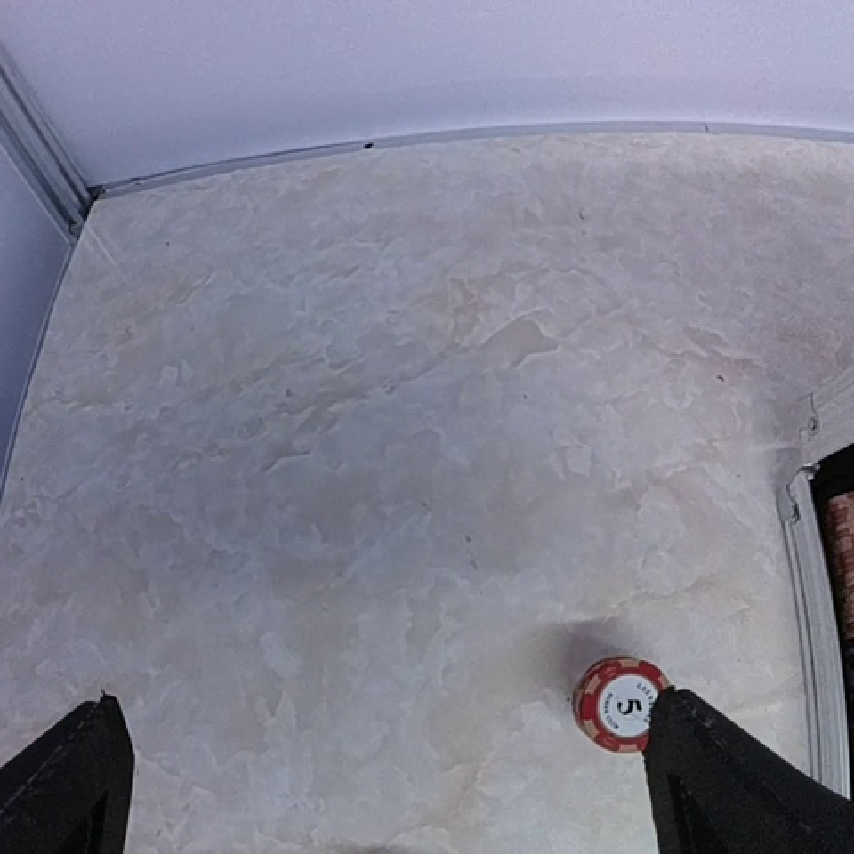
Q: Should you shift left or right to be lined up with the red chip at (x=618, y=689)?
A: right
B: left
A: A
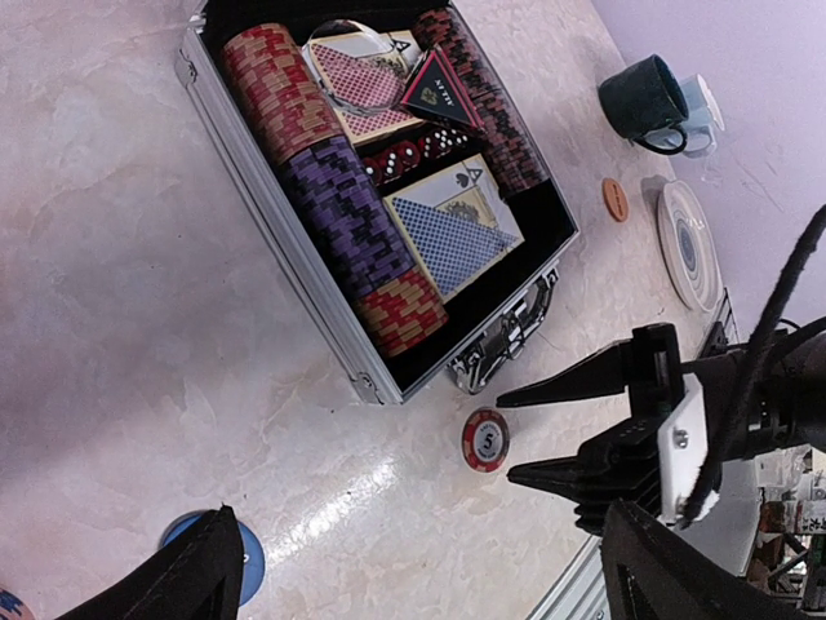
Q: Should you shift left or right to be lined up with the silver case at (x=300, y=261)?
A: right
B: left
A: B
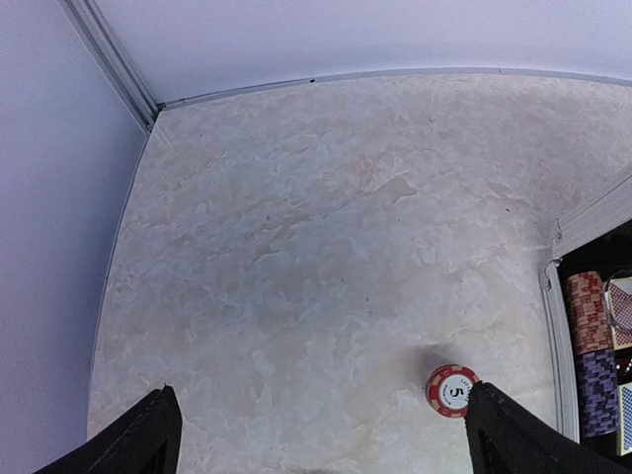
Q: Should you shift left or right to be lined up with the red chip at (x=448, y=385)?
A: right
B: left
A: A
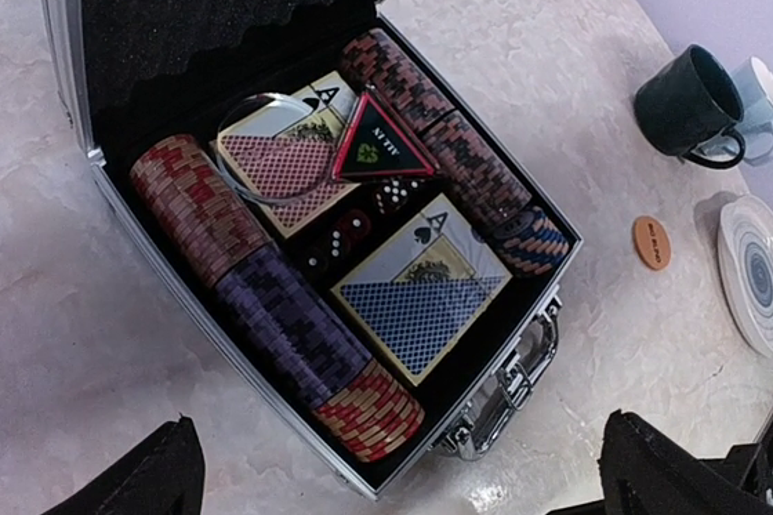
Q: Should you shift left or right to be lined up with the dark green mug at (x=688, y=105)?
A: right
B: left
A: A
